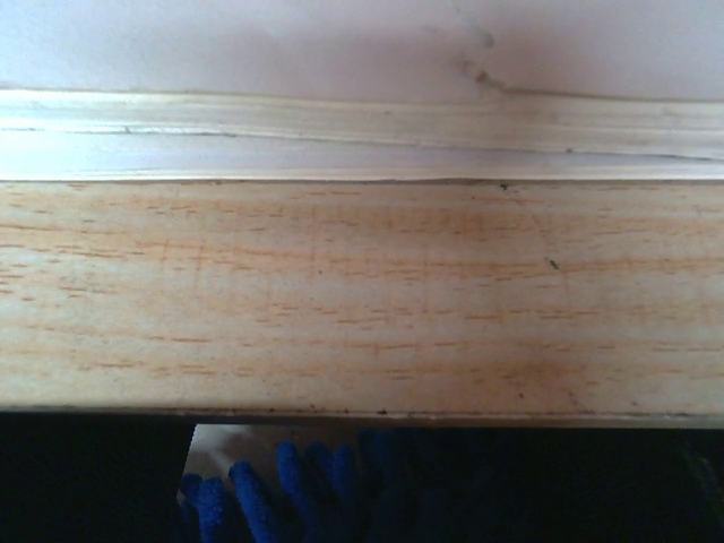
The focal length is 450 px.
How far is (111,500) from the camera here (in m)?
0.088

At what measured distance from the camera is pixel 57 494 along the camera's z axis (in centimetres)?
7.3

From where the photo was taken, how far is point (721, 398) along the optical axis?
0.053 m
